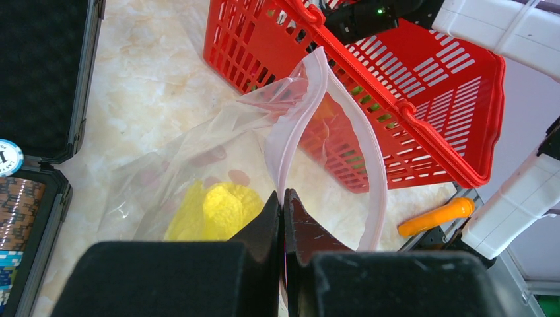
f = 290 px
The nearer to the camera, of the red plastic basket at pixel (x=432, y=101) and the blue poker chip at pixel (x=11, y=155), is the blue poker chip.
